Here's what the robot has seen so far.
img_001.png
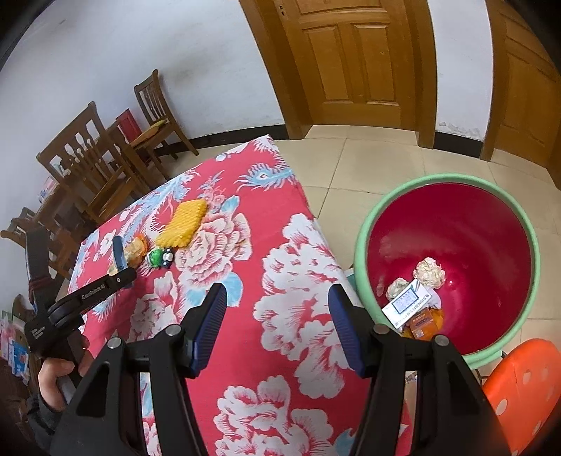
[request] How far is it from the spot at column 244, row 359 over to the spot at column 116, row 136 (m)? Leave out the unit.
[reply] 1.442
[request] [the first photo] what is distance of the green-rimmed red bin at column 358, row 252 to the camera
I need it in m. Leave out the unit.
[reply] 0.224
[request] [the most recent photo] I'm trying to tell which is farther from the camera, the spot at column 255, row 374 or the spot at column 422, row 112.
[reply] spot at column 422, row 112
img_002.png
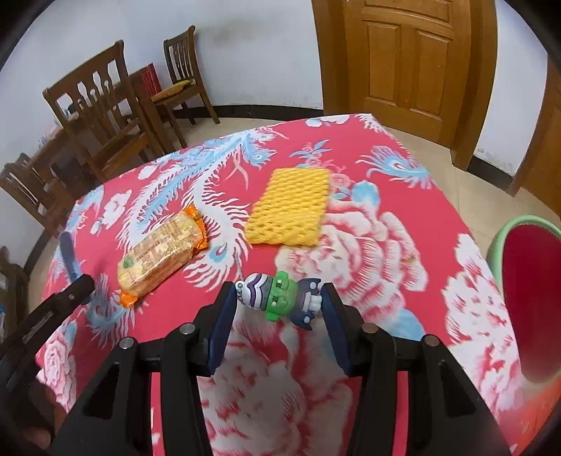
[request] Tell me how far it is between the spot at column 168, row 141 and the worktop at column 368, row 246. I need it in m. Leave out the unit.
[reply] 1.409
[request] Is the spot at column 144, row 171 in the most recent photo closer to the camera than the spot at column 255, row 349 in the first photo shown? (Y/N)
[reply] N
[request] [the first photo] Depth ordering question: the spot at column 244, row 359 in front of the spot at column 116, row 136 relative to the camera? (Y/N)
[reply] Y
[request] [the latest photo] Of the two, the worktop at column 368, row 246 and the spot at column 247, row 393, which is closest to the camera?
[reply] spot at column 247, row 393
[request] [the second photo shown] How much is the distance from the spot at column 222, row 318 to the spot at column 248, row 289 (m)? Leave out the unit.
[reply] 0.030
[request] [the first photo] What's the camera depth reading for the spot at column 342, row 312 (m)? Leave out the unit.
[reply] 0.093
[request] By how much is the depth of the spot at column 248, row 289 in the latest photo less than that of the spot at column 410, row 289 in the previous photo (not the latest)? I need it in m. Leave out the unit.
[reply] 0.219
